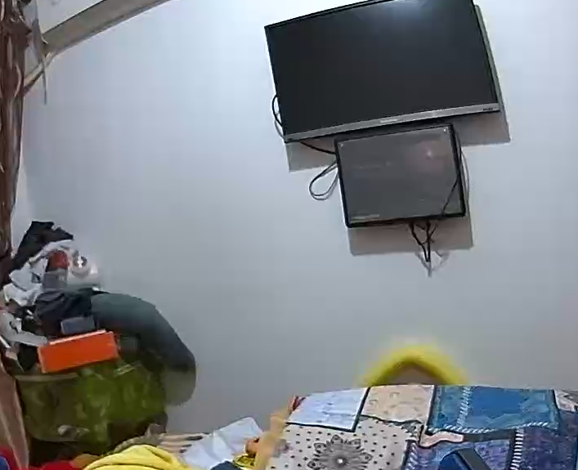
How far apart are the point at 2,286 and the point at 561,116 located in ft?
7.62

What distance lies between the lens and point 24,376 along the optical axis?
1686 mm

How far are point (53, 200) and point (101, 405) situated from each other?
107.5cm

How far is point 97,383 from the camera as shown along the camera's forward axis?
1.64 m

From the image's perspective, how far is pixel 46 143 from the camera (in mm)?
2224

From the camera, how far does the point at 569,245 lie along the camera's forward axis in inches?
57.89

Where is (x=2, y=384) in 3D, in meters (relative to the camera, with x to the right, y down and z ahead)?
(-1.125, 0.567, 1.693)

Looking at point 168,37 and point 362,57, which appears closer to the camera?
point 362,57

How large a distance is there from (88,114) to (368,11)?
129.5 cm

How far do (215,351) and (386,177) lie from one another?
945 mm

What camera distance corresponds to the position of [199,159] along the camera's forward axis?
1.93 meters

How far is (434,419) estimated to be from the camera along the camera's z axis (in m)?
0.87

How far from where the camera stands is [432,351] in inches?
64.96

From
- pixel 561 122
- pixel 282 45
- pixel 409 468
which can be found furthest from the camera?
pixel 282 45

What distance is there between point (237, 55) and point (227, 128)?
0.952 feet

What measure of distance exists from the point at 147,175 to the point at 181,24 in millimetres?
651

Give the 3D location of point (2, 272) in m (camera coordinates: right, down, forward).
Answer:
(-1.294, 0.139, 2.034)

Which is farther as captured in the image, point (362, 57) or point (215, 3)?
point (215, 3)

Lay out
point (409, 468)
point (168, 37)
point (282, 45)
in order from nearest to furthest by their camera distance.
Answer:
point (409, 468) < point (282, 45) < point (168, 37)

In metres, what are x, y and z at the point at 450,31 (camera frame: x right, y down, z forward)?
(0.536, -0.672, 1.503)

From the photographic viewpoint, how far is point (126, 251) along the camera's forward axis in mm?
2064

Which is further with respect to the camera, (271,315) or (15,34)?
(15,34)

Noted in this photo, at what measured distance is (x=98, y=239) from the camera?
2117 millimetres
